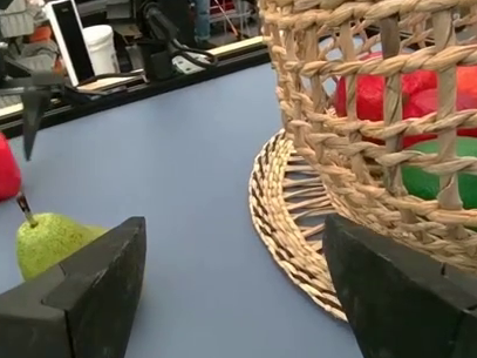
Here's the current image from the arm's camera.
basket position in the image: 418,128
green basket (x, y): Green basket not found
